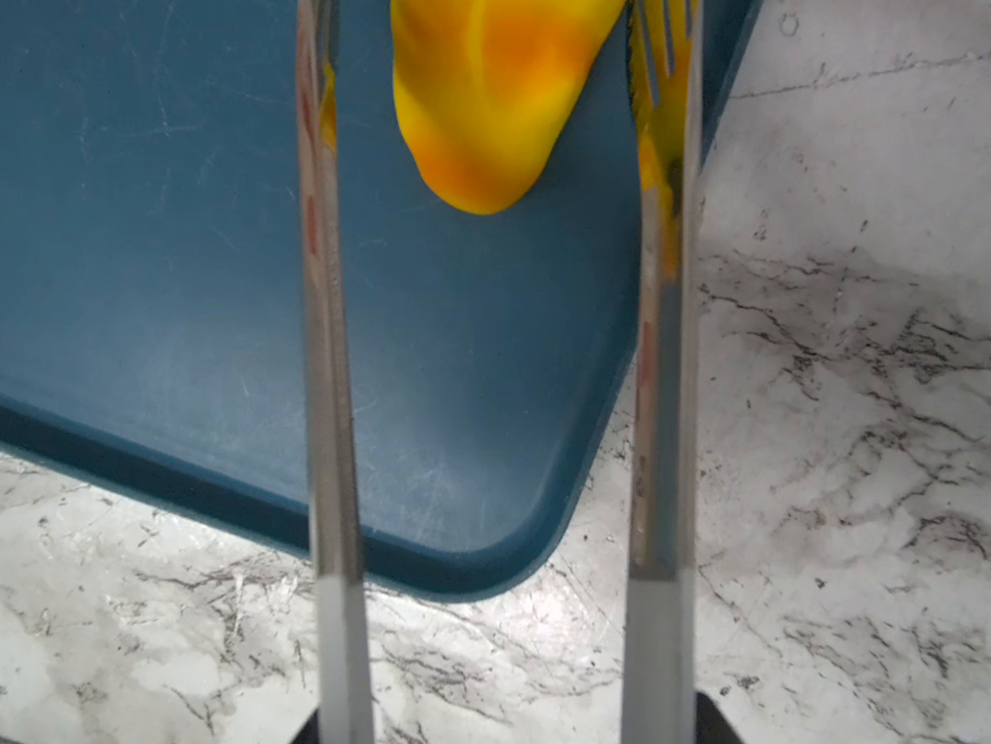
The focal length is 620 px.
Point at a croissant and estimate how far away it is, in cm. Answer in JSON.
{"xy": [510, 22], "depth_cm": 13.9}
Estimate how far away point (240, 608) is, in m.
0.197
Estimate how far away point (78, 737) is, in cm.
20.3
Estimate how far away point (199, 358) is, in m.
0.182
